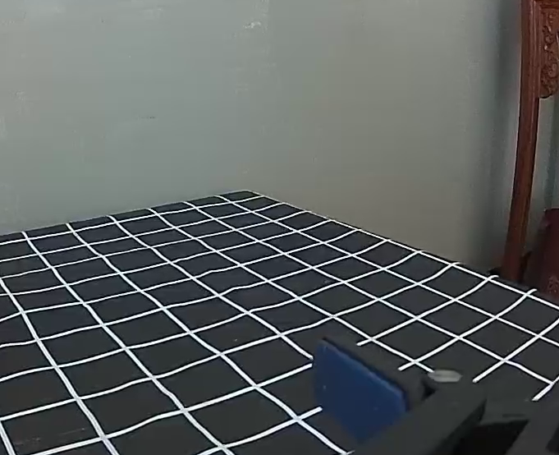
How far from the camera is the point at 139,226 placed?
1.959 ft

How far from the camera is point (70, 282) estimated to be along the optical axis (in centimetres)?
46.0

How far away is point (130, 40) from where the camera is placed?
0.609 meters

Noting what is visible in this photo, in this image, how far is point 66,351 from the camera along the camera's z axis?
1.177ft

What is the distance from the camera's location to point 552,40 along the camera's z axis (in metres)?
0.880

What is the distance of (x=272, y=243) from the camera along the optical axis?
560 millimetres

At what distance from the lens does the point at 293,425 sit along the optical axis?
0.994 ft

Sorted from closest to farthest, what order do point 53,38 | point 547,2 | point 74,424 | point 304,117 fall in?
point 74,424, point 53,38, point 304,117, point 547,2

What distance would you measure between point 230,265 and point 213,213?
142mm

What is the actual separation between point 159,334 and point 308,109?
1.528 feet

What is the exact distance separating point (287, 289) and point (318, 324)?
0.060 metres

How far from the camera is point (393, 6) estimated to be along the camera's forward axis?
849 mm

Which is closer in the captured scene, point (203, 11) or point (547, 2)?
point (203, 11)

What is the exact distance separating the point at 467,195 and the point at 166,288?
29.50 inches

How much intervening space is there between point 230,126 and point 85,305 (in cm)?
34.7

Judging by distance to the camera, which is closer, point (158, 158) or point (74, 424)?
point (74, 424)

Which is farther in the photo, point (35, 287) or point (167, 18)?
point (167, 18)

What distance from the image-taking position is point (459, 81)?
0.986 m

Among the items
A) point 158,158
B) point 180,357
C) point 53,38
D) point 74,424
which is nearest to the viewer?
point 74,424

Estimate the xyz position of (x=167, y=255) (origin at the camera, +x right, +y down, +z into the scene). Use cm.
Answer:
(-9.6, 2.5, 52.2)

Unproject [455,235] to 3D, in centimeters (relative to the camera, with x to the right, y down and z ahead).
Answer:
(31.9, 1.6, 106.4)

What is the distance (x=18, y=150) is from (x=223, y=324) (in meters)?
0.301

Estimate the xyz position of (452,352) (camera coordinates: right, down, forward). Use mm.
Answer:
(112, 78, 372)
